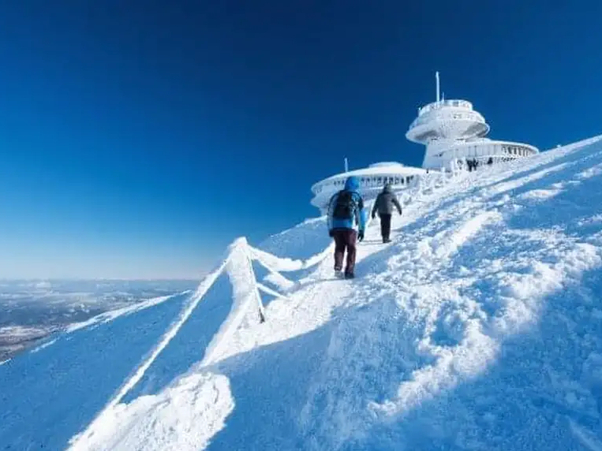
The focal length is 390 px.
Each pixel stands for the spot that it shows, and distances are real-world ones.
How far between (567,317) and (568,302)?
0.90 feet

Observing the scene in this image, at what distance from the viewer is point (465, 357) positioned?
3623 millimetres

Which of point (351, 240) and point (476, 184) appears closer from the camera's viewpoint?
point (351, 240)

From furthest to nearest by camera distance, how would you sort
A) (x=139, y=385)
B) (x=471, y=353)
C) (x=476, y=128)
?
1. (x=476, y=128)
2. (x=139, y=385)
3. (x=471, y=353)

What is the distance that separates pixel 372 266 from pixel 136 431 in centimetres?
522

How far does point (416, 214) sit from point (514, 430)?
440 inches

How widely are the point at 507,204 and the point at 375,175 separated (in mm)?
28029

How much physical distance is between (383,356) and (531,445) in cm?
151

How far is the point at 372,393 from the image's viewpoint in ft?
11.7

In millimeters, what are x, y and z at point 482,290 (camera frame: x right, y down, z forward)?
(2208, 792, 4699)

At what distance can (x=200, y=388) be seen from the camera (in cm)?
432

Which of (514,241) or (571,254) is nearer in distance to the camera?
(571,254)

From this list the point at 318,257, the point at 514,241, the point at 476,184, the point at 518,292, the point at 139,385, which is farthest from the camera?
the point at 476,184

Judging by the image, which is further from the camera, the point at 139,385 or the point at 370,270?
the point at 370,270

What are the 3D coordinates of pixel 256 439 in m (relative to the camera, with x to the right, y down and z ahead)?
(-0.41, 1.98, 3.58)

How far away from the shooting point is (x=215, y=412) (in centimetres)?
399

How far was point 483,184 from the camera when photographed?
14.7 metres

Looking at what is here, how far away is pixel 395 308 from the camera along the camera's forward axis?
473cm

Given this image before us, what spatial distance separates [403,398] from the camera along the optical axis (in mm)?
3362

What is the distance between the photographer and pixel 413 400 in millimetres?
3317

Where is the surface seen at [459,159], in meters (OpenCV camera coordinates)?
(14.11, -5.85, 34.37)

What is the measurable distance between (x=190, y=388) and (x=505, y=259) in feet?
15.2

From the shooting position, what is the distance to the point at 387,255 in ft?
26.6
